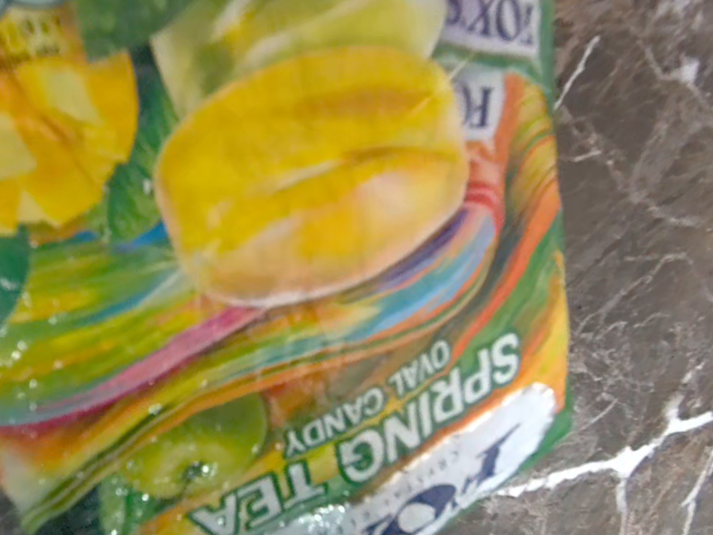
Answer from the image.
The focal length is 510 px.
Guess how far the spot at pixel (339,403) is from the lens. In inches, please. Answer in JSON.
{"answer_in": 3}
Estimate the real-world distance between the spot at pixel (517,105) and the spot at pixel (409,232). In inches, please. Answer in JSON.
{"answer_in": 1}
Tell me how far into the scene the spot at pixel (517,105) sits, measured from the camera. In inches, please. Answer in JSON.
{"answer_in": 4}
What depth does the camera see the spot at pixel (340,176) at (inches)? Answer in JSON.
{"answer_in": 3}
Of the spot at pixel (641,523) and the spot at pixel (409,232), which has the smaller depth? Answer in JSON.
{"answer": "spot at pixel (409,232)"}
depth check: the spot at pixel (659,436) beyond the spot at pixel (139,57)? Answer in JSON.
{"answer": true}
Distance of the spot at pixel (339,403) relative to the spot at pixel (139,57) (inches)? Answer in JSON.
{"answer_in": 2}
